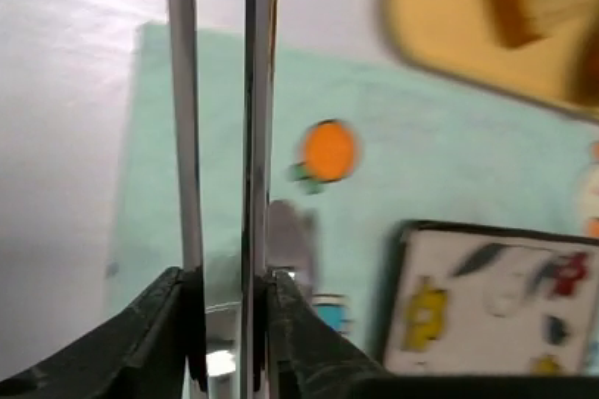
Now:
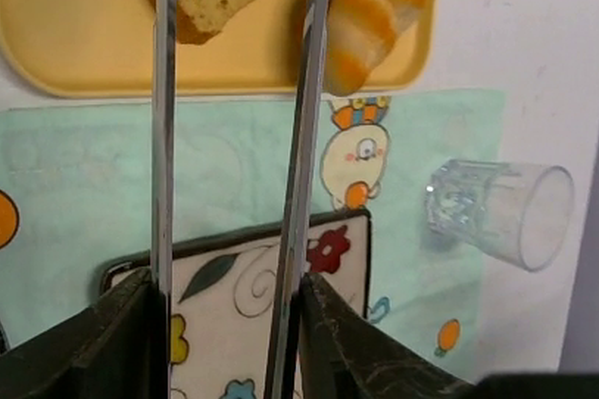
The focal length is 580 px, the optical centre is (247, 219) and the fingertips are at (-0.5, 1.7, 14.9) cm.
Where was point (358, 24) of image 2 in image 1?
out of view
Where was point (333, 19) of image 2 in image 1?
out of view
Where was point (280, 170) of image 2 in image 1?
[545, 183]
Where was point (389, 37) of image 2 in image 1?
out of view
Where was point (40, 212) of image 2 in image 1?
[371, 159]
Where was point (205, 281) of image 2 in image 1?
[476, 264]
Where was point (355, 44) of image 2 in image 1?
out of view
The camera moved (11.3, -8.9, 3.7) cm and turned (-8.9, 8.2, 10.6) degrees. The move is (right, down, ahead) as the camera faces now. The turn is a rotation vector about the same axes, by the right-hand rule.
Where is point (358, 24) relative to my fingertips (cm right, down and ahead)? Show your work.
Match in image 1: out of view, so can't triangulate
Depth by eye: about 31.2 cm
Right of the camera = (x - centre x) * depth / focal length = (358 - 247) * 31.2 / 580 = 6.0 cm
Down from the camera = (y - centre y) * depth / focal length = (24 - 219) * 31.2 / 580 = -10.5 cm
From the fingertips = (right, down, depth) - fingertips = (6.0, -10.5, 31.2) - (-0.5, 1.7, 14.9) = (6.5, -12.2, 16.3) cm
Between the fingers? no
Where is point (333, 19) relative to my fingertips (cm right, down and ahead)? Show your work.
Match in image 1: out of view, so can't triangulate
Depth by eye: about 31.6 cm
Right of the camera = (x - centre x) * depth / focal length = (333 - 247) * 31.6 / 580 = 4.7 cm
Down from the camera = (y - centre y) * depth / focal length = (19 - 219) * 31.6 / 580 = -10.9 cm
From the fingertips = (right, down, depth) - fingertips = (4.7, -10.9, 31.6) - (-0.5, 1.7, 14.9) = (5.2, -12.6, 16.7) cm
Between the fingers? no
